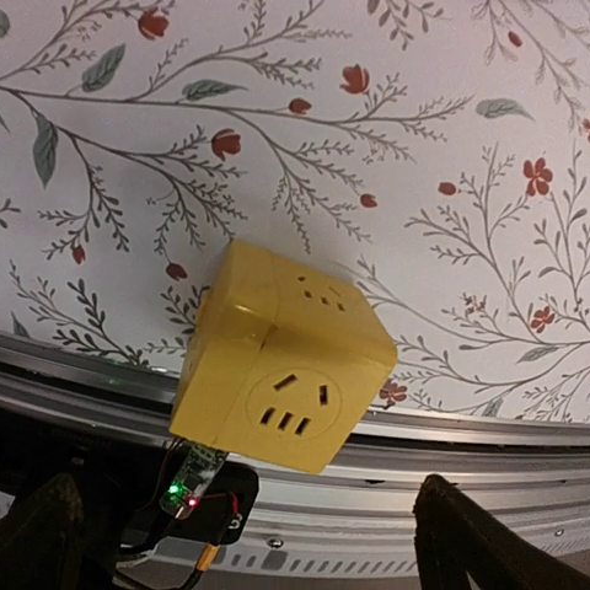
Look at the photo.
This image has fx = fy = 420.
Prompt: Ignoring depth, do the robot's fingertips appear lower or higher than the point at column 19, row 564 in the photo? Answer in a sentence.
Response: The robot's fingertips are higher in the photo.

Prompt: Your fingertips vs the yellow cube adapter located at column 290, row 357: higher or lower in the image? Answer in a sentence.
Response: In the image, the fingertips appear lower than the yellow cube adapter located at column 290, row 357.

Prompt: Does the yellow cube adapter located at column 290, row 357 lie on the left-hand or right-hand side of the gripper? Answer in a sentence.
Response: Relative to my fingers, the yellow cube adapter located at column 290, row 357 is on my right.

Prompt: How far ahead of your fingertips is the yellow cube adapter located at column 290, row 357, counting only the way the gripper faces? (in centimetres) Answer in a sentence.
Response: The axial distance from the jaws to the yellow cube adapter located at column 290, row 357 is 4.1 centimetres.

